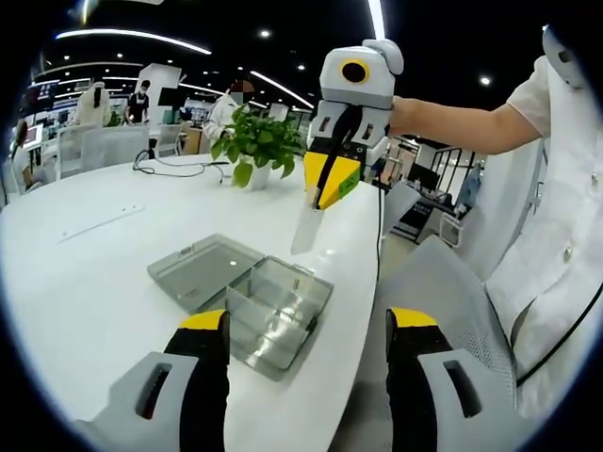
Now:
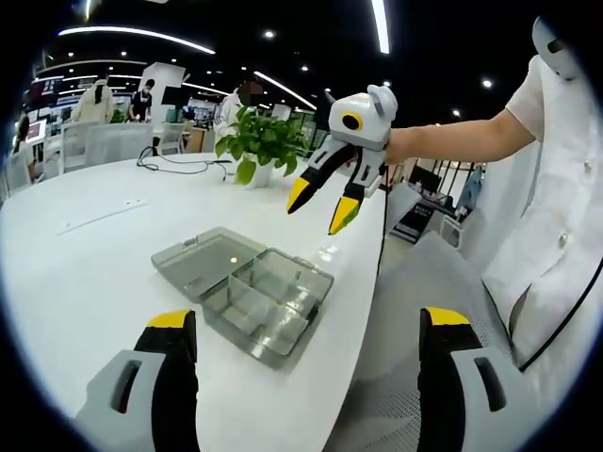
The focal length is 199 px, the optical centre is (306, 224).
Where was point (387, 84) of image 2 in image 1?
hidden
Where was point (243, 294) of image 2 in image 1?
[241, 305]
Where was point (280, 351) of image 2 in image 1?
[280, 363]
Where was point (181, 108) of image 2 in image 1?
[178, 109]
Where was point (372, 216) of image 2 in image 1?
[368, 219]
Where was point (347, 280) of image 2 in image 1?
[346, 287]
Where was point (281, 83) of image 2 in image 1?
[277, 82]
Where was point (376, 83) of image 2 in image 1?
hidden
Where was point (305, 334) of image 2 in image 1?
[305, 346]
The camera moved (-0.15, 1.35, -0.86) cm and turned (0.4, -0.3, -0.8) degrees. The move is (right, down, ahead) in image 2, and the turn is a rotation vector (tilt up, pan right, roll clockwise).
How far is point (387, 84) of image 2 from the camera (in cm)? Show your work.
Match in image 1: hidden, so can't triangulate
Depth by eye ~ 315.5 cm
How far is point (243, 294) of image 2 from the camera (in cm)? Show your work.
Match in image 1: (241, 305)
Lens distortion: too large to triangulate
Depth by eye ~ 22.9 cm
